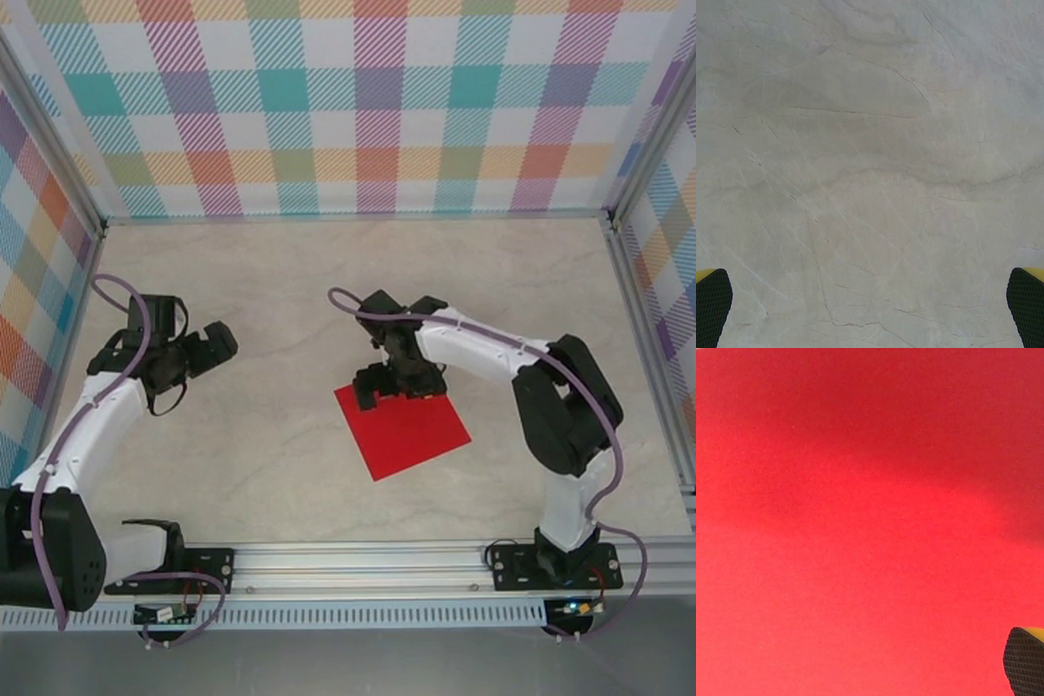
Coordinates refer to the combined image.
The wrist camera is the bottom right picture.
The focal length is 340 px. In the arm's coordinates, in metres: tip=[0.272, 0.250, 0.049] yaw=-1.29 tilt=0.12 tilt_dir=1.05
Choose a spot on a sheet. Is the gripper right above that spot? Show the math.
Sheet: pixel (856, 526)
Going straight down, the gripper lands at: (846, 575)
Error right in the picture ≈ 0.003 m
Error up in the picture ≈ 0.021 m
Picture right, in the arm's axes = (cos(yaw), sin(yaw)) = (cos(-1.29), sin(-1.29)) = (0.277, -0.961)
Picture up, in the arm's axes = (-sin(yaw), cos(yaw)) = (0.961, 0.277)
Move = error right × picture right + error up × picture up = 0.003 × (0.277, -0.961) + 0.021 × (0.961, 0.277) = (0.021, 0.003) m
Target = tip + move = (0.272, 0.250) + (0.021, 0.003) = (0.293, 0.253) m
Distance to move = √(0.021² + 0.003²) = 0.021 m
Lined up (within 0.02 m)? 0.021 ≥ 0.02, so no
